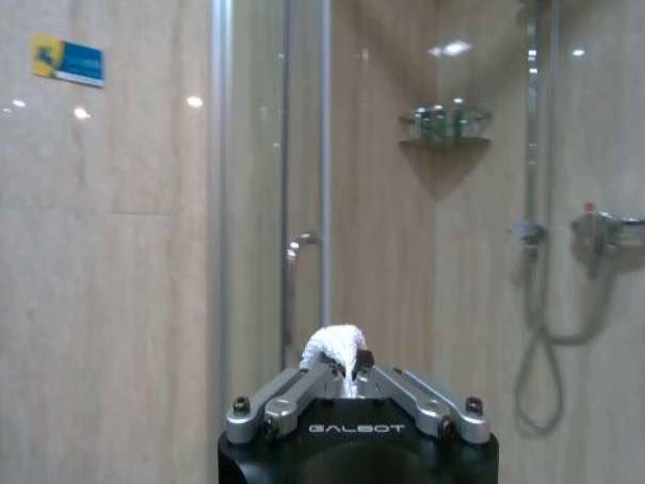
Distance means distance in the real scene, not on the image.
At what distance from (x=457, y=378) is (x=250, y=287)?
2.769ft

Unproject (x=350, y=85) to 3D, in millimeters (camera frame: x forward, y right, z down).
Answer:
(1171, 96, -397)

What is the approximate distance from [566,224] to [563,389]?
363 mm

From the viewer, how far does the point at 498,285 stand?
1.181 m

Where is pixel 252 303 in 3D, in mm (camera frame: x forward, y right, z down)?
(950, -191, 126)

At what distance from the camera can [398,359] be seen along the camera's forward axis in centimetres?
129.6

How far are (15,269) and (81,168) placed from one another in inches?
7.80

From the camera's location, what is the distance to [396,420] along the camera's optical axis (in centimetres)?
12.6

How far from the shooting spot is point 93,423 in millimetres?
783

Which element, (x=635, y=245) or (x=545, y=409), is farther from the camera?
(x=545, y=409)

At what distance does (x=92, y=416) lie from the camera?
782mm

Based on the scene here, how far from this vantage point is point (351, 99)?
46.27 inches

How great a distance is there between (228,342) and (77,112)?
20.80 inches

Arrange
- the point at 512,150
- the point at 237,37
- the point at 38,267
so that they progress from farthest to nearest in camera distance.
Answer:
the point at 512,150
the point at 237,37
the point at 38,267

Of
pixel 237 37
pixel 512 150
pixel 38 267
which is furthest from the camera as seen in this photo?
pixel 512 150

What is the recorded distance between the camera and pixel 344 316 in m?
1.165

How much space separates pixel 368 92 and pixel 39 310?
1.031 metres

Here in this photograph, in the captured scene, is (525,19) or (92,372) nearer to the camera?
(92,372)

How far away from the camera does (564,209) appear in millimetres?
1001

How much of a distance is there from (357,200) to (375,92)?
0.304 m

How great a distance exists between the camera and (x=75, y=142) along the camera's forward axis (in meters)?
0.765

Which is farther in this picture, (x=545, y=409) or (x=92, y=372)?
(x=545, y=409)

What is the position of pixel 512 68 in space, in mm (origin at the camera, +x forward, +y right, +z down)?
(1137, 634, -433)
